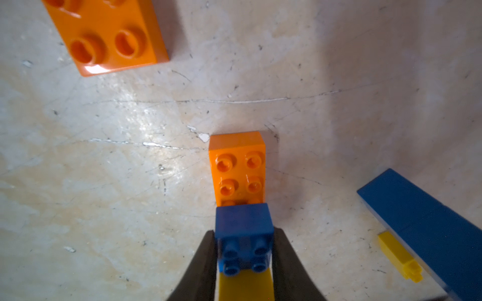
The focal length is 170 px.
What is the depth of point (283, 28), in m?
0.089
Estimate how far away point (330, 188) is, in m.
0.143
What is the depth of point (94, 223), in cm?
12.8
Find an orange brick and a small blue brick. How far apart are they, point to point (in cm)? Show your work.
Orange brick: at (109, 31), depth ≈ 6.6 cm
Small blue brick: at (245, 229), depth ≈ 8.4 cm
Difference in the image plane ≈ 9.7 cm
Depth difference = 8.4 − 6.6 = 1.8 cm
Distance = √(difference in the image plane² + depth difference²) = √(9.7² + 1.8²) = 9.9 cm
